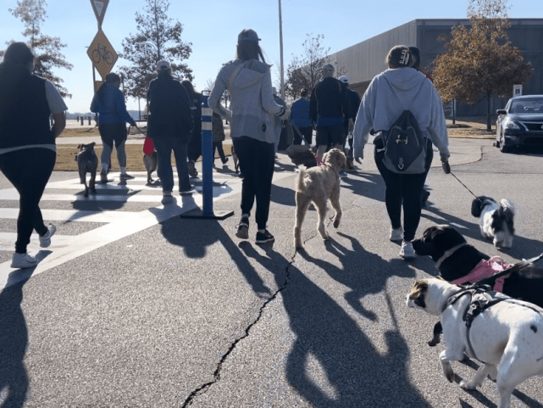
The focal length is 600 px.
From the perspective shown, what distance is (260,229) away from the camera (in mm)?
6640

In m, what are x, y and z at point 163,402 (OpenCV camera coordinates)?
(-0.55, 1.02, 3.10)

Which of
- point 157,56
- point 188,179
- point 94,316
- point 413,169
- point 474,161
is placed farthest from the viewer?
point 157,56

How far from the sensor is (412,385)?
10.5 feet

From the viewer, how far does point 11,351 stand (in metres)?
3.79

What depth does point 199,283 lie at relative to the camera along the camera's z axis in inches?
202

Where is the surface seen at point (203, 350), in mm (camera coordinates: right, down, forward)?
(-417, 904, 3728)

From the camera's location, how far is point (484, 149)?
18704 mm

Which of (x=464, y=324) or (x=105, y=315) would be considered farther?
(x=105, y=315)

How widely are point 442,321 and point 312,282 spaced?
2091 millimetres

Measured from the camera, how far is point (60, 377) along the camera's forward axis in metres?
3.41

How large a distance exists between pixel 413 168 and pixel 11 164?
3.76 metres

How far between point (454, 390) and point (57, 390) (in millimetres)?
2113

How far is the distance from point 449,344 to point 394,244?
11.1 ft

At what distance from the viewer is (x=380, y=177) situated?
11981 millimetres

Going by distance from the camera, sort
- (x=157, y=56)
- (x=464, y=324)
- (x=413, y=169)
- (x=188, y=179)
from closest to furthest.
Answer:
(x=464, y=324) < (x=413, y=169) < (x=188, y=179) < (x=157, y=56)

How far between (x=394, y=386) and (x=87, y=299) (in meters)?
2.64

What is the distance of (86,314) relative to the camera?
444 centimetres

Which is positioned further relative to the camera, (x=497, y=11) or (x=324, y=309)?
(x=497, y=11)

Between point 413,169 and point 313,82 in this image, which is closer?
point 413,169

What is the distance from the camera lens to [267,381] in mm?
3301

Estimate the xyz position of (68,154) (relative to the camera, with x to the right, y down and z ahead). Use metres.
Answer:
(-6.30, -1.52, 18.92)

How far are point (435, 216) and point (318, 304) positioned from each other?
392cm
